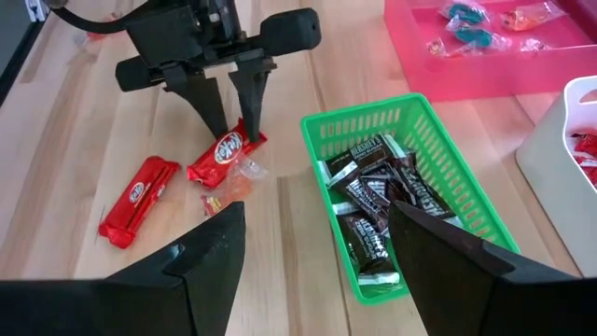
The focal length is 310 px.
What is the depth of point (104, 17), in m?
0.439
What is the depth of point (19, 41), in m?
0.417
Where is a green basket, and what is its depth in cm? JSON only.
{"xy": [401, 117], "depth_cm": 27.8}
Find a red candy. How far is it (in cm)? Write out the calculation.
Position in the image: (208, 171)
Edges: (197, 181), (246, 135)
Apparent span = √((246 - 197)² + (181 - 135)²) = 67 px
Actual span ≈ 6.5 cm
Distance = focal length · actual span / apparent span = 310 · 6.5 / 67 = 30.1 cm
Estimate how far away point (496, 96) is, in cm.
33.0
